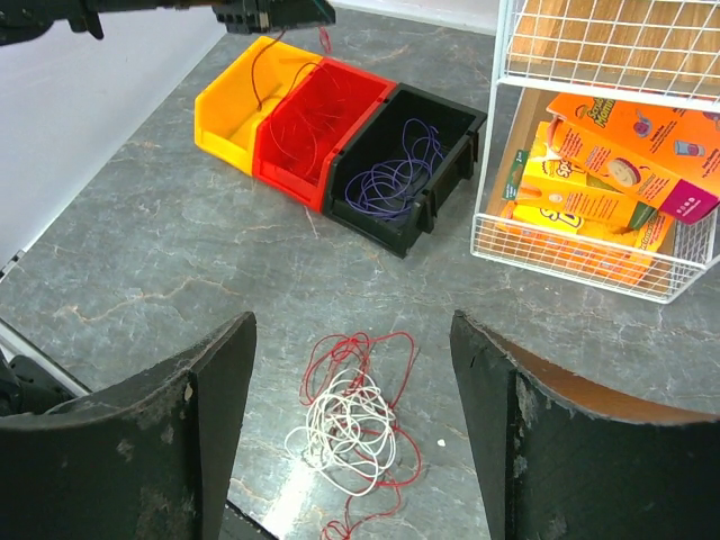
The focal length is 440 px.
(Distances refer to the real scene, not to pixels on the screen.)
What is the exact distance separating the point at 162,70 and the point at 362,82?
450mm

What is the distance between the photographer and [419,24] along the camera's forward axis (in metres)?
0.695

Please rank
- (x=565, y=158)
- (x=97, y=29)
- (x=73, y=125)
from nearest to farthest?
(x=97, y=29) < (x=565, y=158) < (x=73, y=125)

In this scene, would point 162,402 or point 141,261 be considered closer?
point 162,402

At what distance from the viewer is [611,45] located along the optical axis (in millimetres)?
252

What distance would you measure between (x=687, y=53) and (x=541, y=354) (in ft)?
0.913

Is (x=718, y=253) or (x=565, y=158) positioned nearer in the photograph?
(x=565, y=158)

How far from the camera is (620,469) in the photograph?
0.056 m

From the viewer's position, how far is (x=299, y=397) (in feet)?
1.510

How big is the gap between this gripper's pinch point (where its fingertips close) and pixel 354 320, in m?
0.341

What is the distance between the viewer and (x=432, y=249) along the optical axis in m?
0.509

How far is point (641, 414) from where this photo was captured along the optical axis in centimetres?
6.4

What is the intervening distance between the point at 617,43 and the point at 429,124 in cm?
29.1

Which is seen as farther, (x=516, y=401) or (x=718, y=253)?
(x=718, y=253)

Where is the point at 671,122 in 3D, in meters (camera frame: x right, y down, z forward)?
(0.258, -0.122, 0.358)

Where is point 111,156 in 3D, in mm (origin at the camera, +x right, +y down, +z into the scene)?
(-393, -182, 697)

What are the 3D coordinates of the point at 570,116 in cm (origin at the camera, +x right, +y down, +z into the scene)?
(18.1, -13.1, 37.0)

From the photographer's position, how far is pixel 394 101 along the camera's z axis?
521 mm

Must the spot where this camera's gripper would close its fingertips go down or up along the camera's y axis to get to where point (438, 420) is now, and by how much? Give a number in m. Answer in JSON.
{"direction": "down", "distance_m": 0.126}

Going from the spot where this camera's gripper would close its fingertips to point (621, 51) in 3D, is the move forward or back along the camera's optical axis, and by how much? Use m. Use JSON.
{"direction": "forward", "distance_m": 0.110}

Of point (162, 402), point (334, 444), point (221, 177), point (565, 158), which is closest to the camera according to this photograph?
point (162, 402)

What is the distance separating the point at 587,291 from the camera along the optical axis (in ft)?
1.481

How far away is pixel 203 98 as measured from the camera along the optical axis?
0.592 meters

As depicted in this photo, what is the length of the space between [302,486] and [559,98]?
16.83 inches

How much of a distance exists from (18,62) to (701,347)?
86.7cm

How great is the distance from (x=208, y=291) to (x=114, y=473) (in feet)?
1.648

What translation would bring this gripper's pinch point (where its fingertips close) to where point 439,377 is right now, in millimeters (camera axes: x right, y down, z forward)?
(84, 89, 293)
